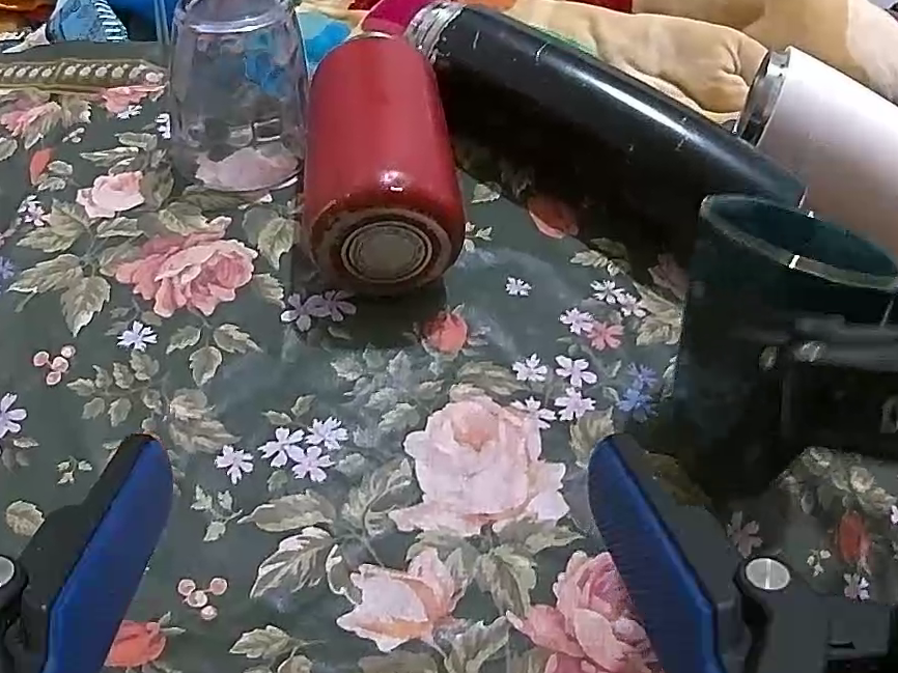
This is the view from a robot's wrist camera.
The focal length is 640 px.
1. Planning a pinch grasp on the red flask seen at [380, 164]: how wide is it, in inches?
2.2 inches
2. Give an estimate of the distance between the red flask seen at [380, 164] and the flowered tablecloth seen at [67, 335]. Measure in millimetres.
142 millimetres
